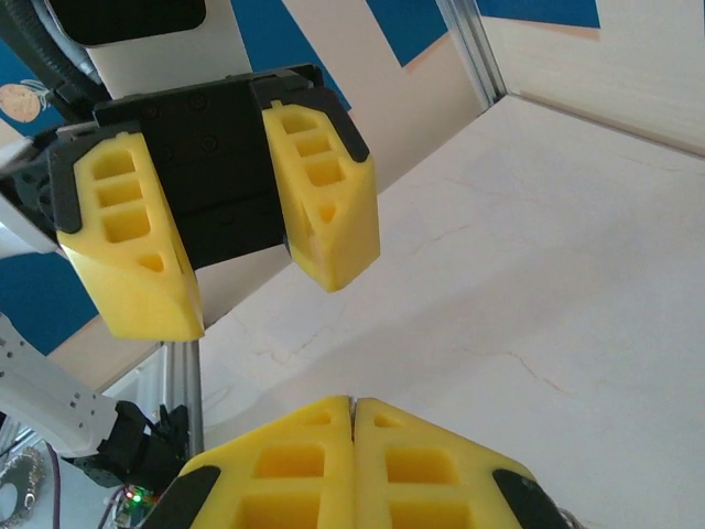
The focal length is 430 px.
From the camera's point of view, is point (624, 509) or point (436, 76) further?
point (436, 76)

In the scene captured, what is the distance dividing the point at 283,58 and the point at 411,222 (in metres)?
0.323

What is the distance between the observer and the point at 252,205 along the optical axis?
17.3 cm

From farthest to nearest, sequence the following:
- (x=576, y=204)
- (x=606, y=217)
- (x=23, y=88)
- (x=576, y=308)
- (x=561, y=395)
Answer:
(x=23, y=88), (x=576, y=204), (x=606, y=217), (x=576, y=308), (x=561, y=395)

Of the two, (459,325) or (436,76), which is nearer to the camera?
(459,325)

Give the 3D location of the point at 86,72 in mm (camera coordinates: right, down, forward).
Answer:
(-124, -90, 201)

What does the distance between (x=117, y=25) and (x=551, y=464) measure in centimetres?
41.6

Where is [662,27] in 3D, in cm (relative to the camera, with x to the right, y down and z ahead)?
(30.9, -23.5, 42.5)

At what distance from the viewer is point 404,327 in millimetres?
547

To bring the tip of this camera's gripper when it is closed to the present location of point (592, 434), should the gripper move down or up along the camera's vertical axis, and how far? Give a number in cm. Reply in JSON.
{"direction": "down", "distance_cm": 11.0}

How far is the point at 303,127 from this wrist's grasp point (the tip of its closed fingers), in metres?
0.091

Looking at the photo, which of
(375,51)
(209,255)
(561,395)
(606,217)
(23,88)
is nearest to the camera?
(209,255)

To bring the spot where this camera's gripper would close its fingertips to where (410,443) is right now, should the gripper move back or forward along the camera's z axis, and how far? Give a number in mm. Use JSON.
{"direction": "back", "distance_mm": 23}

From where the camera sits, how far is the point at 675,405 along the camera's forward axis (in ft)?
1.128

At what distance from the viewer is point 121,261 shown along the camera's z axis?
101mm

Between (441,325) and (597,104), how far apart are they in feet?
1.227

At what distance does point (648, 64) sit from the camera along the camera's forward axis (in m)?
0.468

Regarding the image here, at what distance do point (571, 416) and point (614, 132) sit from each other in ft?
1.259

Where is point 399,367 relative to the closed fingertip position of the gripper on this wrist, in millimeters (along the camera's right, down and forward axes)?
(57, 88, 420)

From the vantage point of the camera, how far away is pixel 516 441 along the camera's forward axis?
15.45 inches

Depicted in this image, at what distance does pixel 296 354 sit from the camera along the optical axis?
2.047ft

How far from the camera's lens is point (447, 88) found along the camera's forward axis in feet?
2.559

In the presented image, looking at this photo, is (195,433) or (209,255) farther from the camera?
(195,433)

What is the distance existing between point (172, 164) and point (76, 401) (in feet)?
1.513

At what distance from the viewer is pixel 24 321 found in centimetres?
75.7

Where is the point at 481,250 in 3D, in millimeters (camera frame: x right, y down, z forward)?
(169, -18, 556)

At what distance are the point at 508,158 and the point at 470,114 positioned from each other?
220 millimetres
